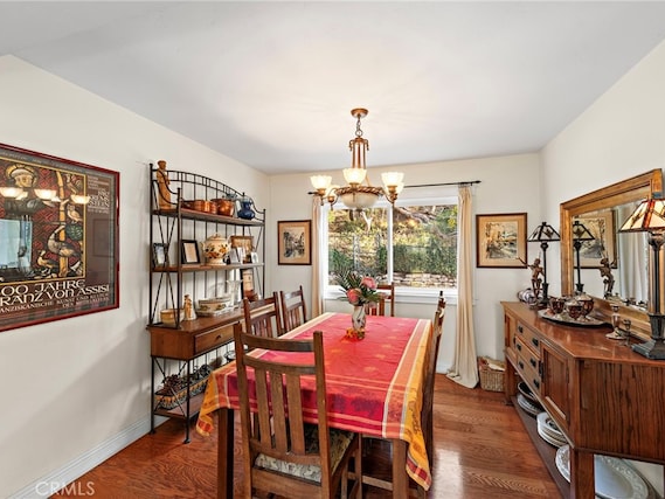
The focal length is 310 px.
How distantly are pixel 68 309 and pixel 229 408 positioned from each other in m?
1.27

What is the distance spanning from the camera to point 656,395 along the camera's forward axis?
1375 millimetres

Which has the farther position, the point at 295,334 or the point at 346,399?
the point at 295,334

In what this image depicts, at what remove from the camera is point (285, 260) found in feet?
13.9

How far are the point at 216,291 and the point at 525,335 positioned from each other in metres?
2.86

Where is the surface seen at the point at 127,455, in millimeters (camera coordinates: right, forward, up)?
(-1452, 2252, -1466)

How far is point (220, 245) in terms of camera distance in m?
2.88

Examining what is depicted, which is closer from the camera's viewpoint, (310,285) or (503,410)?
(503,410)

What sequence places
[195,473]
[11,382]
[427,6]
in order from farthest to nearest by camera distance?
[195,473], [11,382], [427,6]

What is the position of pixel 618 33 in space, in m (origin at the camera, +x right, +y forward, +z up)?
(1.40, 1.47, 1.05)

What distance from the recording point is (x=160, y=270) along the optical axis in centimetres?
249

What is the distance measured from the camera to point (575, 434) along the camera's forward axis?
1491 mm

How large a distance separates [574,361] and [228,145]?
318 centimetres

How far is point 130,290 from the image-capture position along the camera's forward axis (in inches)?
95.1

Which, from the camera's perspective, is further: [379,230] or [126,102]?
[379,230]

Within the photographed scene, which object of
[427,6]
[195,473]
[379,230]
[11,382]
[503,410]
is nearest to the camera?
[427,6]

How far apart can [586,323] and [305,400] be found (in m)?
1.85

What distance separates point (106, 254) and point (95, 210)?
30cm

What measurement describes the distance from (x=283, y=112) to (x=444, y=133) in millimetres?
1425

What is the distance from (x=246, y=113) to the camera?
2.38m

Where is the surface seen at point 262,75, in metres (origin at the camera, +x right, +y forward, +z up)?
(-0.41, 1.85, 1.03)

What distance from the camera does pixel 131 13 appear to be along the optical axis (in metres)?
1.21

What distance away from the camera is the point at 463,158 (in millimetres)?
3474
